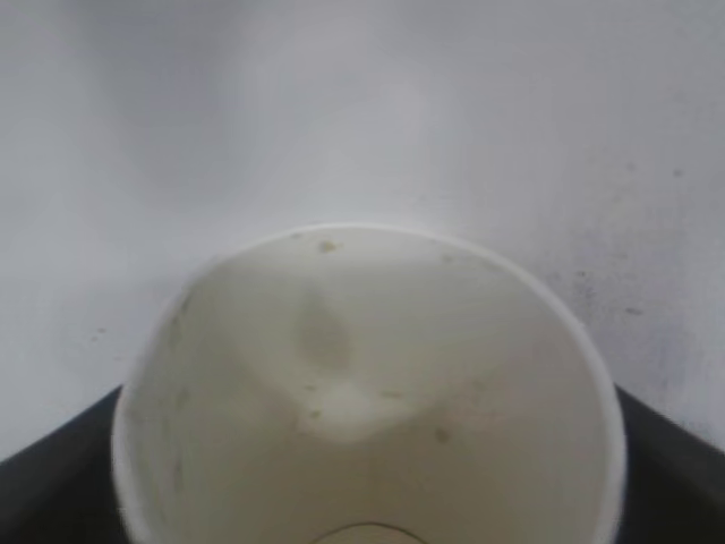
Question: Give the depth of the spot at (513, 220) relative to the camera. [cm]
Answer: That's 16.6 cm.

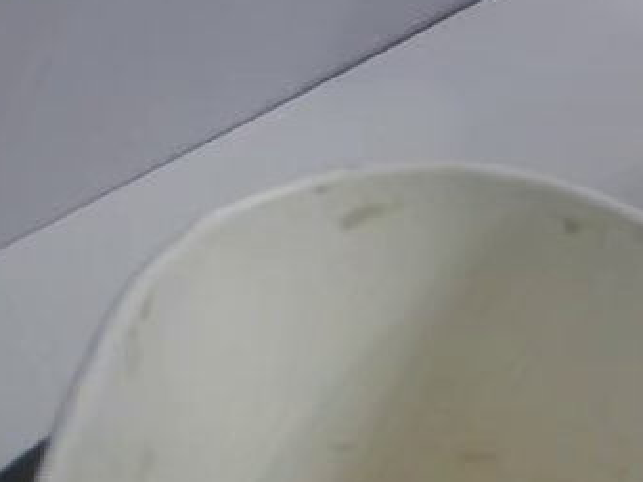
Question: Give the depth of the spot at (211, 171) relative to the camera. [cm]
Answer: That's 40.9 cm.

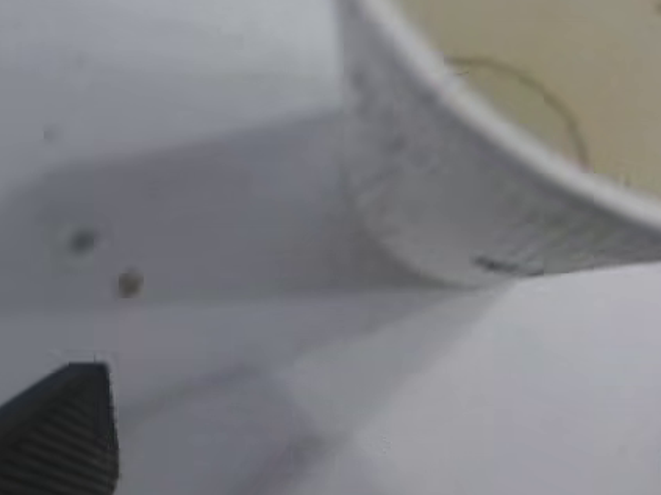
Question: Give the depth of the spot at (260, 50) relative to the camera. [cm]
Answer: That's 24.7 cm.

